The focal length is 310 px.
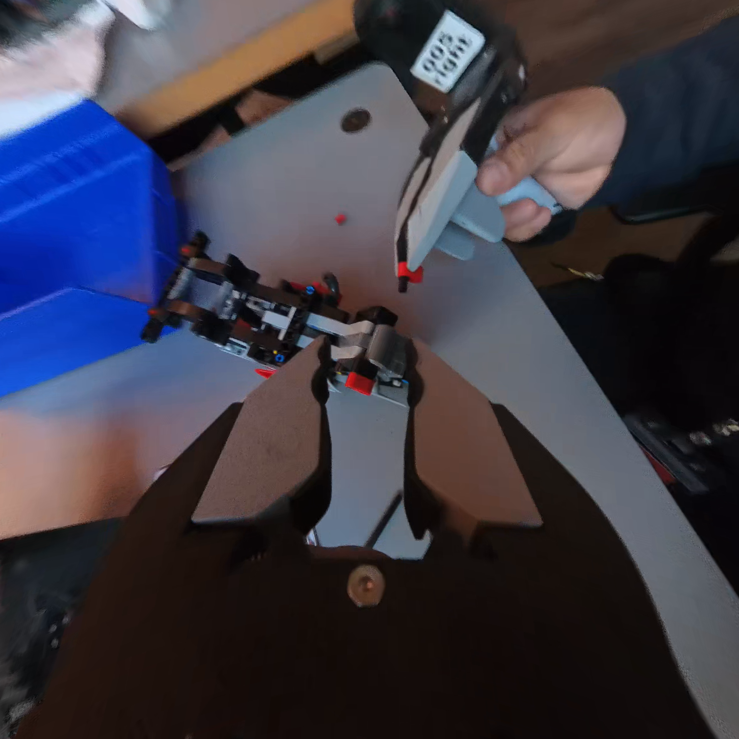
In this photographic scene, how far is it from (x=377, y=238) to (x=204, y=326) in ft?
0.584

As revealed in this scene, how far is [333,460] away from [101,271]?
0.363m

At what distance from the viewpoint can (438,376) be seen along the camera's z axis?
105mm

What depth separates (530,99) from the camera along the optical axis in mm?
1143

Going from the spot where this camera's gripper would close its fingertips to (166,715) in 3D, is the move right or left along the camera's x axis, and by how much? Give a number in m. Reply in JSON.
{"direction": "left", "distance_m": 0.025}

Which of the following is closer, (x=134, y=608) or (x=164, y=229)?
(x=134, y=608)

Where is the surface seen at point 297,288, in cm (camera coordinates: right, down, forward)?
(-5.3, -6.0, 23.0)

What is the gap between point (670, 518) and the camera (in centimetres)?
19.2

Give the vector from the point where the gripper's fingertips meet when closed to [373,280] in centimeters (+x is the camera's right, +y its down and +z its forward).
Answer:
(0.4, -6.6, 13.1)

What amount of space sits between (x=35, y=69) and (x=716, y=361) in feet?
2.524

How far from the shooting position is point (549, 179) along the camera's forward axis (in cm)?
21.2

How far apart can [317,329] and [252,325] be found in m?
0.050

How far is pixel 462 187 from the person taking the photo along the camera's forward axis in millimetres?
167

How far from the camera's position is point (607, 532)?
0.200 ft

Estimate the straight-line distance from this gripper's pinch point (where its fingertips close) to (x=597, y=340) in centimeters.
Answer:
28.9

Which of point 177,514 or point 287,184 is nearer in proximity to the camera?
point 177,514

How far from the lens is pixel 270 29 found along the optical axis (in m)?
0.311

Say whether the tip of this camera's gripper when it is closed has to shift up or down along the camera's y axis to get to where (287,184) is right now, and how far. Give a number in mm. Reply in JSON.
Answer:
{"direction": "up", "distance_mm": 188}

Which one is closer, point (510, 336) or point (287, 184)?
point (510, 336)

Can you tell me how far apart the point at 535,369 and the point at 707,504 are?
0.600ft

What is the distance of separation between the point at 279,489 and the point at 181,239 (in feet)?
1.266

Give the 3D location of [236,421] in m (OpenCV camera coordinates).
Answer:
(-0.037, 0.014, 0.086)

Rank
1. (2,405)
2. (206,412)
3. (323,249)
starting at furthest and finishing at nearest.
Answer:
(2,405)
(323,249)
(206,412)

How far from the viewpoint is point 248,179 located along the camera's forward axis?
0.356 m

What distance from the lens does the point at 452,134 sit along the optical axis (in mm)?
180

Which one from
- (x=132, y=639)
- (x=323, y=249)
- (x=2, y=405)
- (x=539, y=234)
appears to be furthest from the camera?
(x=2, y=405)

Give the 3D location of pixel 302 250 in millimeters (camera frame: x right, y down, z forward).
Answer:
(-67, -119, 311)
